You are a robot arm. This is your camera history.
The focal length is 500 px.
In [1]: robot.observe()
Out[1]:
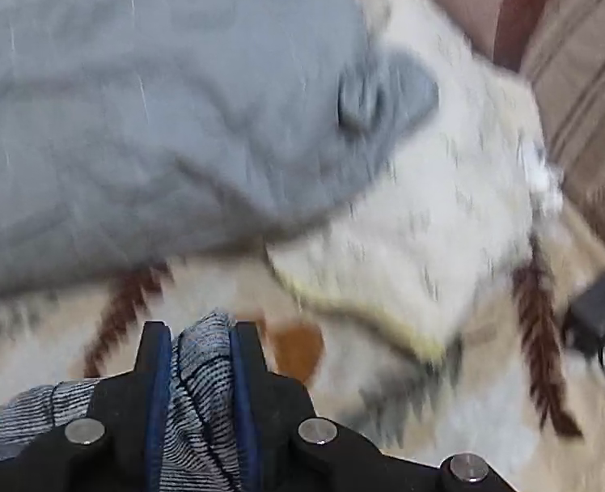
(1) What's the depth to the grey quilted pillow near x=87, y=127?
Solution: 37.6 cm
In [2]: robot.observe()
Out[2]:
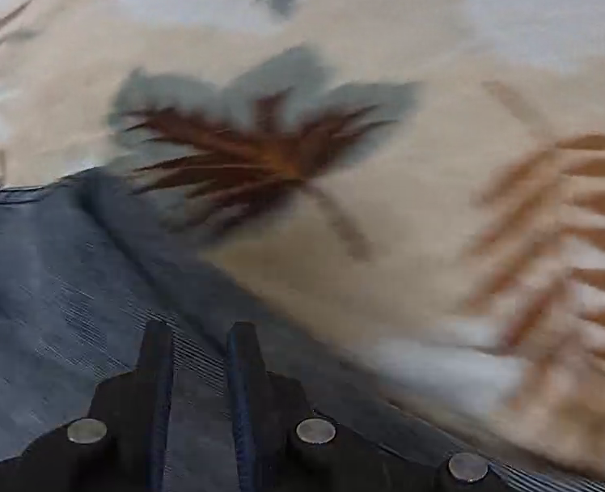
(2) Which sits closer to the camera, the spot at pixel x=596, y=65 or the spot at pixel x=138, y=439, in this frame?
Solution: The spot at pixel x=138, y=439
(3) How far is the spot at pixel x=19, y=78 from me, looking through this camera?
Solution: 26.7 cm
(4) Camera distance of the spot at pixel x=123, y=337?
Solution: 16.7 cm
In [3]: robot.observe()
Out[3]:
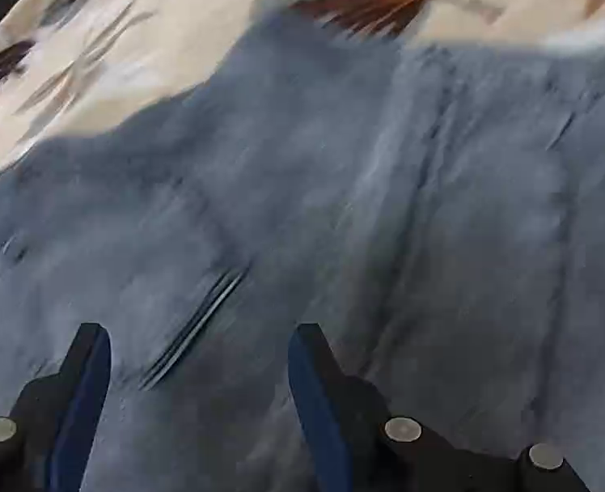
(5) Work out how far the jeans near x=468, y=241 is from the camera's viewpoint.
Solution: 15.0 cm
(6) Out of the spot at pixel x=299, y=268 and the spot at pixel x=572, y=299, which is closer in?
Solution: The spot at pixel x=572, y=299
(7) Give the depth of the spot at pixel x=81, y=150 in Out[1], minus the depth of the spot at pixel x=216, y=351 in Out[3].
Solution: 19.3 cm
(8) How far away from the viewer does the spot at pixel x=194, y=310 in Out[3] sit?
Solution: 18.7 cm
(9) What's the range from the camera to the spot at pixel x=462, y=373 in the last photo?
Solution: 13.6 cm
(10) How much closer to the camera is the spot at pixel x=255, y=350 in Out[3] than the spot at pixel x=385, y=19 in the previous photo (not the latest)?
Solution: 7.2 cm
